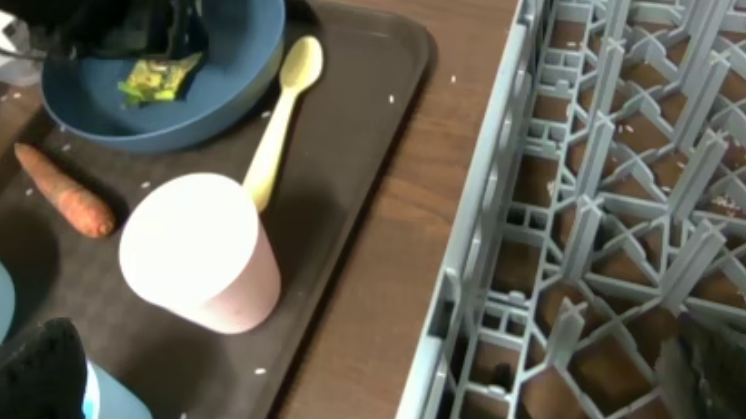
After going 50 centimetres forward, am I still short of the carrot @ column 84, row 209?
Nope.
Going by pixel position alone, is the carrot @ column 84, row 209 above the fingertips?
Yep.
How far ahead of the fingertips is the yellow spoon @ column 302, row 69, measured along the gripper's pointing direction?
The yellow spoon @ column 302, row 69: 38.4 centimetres.
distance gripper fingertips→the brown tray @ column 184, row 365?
About 30.1 centimetres.
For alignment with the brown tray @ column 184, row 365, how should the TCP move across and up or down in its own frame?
You'd move 11.0 centimetres left and 19.7 centimetres down.
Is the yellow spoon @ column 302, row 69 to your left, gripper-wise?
Yep.
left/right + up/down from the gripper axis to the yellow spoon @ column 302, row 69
Go 5.1 centimetres left and 6.5 centimetres down.
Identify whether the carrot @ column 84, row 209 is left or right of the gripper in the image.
It's left for the carrot @ column 84, row 209.
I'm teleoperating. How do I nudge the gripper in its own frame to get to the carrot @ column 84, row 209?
Move 19.5 centimetres left, 13.5 centimetres down and 28.1 centimetres forward.
